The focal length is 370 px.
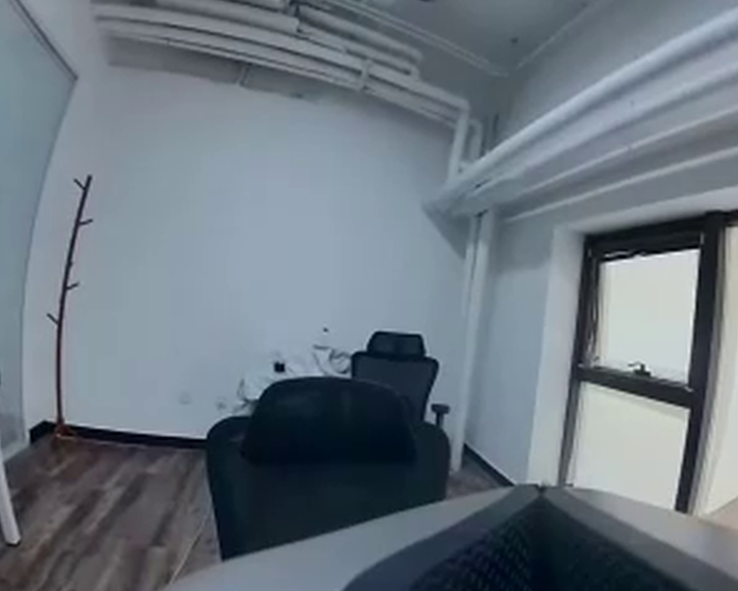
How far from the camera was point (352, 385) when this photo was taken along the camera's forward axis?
0.809m

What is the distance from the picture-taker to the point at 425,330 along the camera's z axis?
2890 mm

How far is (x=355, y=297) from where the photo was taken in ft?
9.304

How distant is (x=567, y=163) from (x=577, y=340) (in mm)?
1085

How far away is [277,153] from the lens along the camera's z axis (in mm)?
2805

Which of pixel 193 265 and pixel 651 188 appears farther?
pixel 193 265

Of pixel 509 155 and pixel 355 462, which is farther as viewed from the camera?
pixel 509 155

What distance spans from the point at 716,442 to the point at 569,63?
234.5 cm

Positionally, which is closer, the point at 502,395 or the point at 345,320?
the point at 502,395

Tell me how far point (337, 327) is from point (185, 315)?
1033 millimetres

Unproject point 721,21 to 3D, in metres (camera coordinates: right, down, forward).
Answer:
(0.807, -0.754, 0.552)

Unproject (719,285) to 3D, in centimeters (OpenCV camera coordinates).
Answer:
(145.3, -5.8, 112.9)

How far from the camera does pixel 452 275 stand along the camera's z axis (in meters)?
2.967

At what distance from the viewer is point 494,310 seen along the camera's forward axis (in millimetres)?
2614

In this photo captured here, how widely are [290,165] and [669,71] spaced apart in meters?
2.489

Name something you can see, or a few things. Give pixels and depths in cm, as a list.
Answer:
- chair (327, 457): 78.3 cm

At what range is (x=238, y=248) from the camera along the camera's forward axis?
2739 mm

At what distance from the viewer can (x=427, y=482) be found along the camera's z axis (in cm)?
77.8
